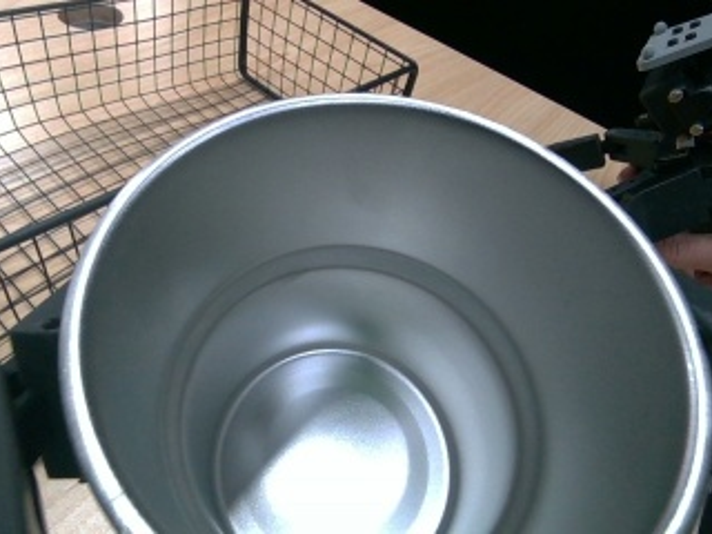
The camera is separated from the spot at (510, 99) by 17.1 inches.
Looking through the camera, the spot at (675, 85) is about 9.2 inches away.
The distance from the spot at (630, 174) to the spot at (675, 85) is 3.3 inches.
Depth comparison of the spot at (23, 199) and the spot at (179, 136): the farther is the spot at (179, 136).
Seen from the camera, the spot at (630, 174) lies at a depth of 12.2 inches.
When the spot at (688, 170) and the spot at (119, 87) are compared by distance to the camera, the closer is the spot at (688, 170).
Straight-line distance, the spot at (119, 87) to the spot at (23, 199): 4.3 inches.
